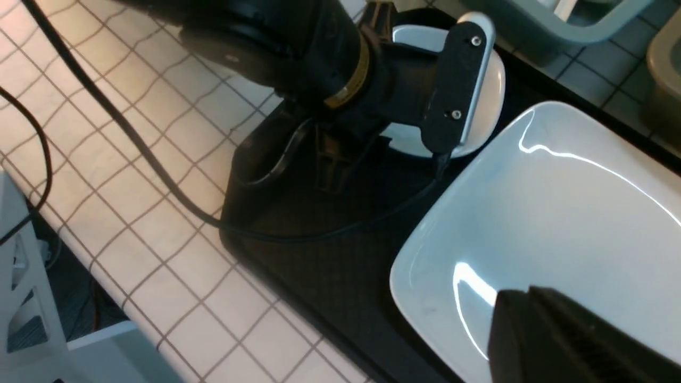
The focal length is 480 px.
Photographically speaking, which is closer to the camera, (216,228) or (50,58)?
(216,228)

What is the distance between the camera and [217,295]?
0.40 metres

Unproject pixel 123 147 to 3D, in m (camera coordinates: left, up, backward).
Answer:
(0.212, 0.050, -0.454)

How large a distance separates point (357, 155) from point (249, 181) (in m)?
0.11

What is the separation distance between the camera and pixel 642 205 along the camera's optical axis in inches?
15.74

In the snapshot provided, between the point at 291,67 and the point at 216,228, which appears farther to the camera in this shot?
the point at 216,228

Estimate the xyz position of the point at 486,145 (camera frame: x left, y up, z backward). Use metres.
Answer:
(-0.121, 0.049, -0.427)

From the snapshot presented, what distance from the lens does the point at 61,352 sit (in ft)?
1.94

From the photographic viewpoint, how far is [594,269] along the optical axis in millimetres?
388

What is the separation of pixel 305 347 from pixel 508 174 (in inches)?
8.82

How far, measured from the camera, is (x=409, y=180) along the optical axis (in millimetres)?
424

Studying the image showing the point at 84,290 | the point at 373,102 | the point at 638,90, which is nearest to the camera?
the point at 373,102

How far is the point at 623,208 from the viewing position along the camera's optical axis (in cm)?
40.0

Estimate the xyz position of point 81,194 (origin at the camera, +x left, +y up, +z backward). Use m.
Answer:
(0.244, 0.006, -0.441)

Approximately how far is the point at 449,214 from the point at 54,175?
36.2cm

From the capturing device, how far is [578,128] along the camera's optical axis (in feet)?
1.36

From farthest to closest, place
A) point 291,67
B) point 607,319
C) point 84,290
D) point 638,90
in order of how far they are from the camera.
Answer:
point 84,290 → point 638,90 → point 607,319 → point 291,67

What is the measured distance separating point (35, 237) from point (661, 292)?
0.60 meters

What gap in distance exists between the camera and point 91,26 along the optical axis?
50.1 cm

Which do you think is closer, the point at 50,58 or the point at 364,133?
the point at 364,133

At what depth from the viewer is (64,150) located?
1.498ft

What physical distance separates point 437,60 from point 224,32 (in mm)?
141

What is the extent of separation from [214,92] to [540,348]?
43.4 centimetres
